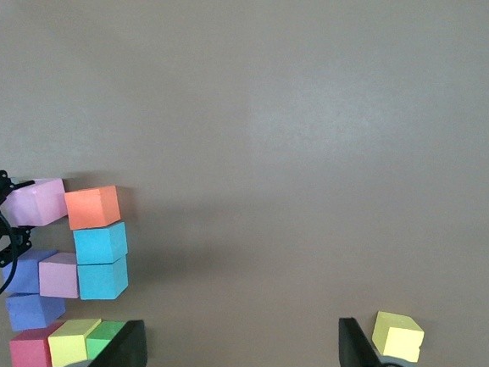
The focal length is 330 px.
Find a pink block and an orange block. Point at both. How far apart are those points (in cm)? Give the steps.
Pink block: pixel (58, 275), depth: about 54.8 cm
Orange block: pixel (93, 207), depth: about 53.0 cm
Offset in the image plane: about 13.5 cm
Depth offset = 54.8 - 53.0 = 1.8 cm
Straight-line distance = sqrt(offset in the image plane^2 + depth offset^2) = sqrt(13.5^2 + 1.8^2) = 13.6 cm
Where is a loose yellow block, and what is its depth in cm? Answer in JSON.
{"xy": [398, 336], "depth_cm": 56.1}
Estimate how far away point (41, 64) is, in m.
0.553
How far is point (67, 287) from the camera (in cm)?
55.1
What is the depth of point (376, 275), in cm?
60.6
